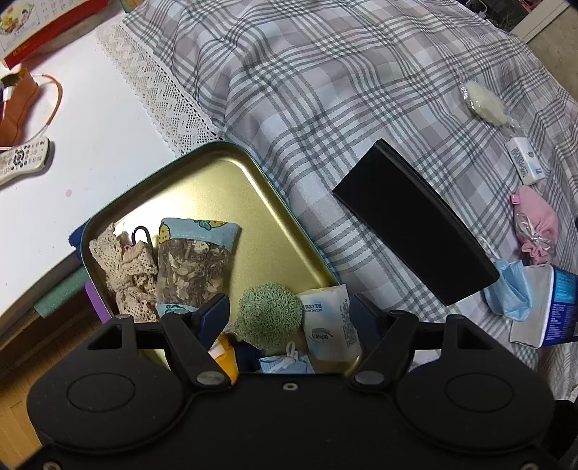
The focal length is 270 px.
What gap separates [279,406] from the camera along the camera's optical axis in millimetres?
52

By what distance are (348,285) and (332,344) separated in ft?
0.19

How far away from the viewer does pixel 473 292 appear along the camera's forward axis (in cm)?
20.2

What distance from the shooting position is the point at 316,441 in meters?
0.04

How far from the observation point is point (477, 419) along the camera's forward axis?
0.124 ft

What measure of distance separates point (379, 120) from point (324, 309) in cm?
19.7

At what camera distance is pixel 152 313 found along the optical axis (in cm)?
22.5

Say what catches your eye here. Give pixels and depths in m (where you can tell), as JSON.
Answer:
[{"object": "remote control", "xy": [21, 161]}, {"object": "plaid sheet", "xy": [325, 72], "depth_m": 0.243}, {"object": "red box", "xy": [46, 31]}, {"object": "brown leather pouch", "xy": [16, 108]}, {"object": "flat black box", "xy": [415, 224], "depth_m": 0.205}]

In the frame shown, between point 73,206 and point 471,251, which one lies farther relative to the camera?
point 73,206

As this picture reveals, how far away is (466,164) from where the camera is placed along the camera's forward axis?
0.27 m

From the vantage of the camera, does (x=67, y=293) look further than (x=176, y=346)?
Yes

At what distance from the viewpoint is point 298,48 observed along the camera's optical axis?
0.824ft

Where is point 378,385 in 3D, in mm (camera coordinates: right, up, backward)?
(21, -37, -56)

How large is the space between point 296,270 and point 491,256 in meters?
0.23

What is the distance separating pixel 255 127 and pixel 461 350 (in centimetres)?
25.0

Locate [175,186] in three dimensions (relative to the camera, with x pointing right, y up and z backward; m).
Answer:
(-0.124, 0.053, -0.264)

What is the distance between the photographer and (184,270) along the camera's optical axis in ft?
0.73

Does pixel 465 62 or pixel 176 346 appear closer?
pixel 176 346
